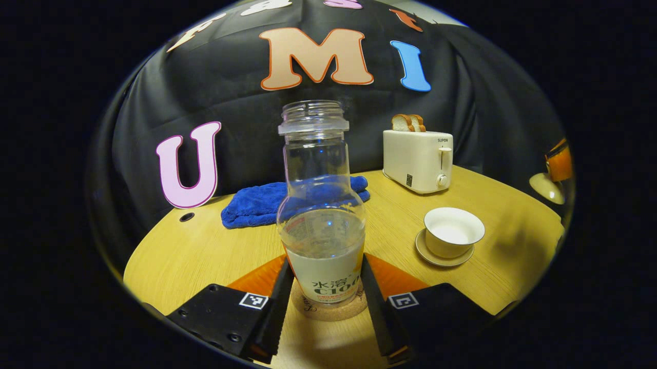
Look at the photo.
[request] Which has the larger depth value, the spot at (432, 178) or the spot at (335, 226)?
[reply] spot at (432, 178)
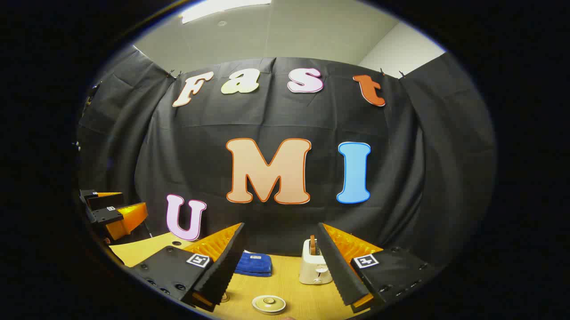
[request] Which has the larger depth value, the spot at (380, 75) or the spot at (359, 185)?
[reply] spot at (380, 75)
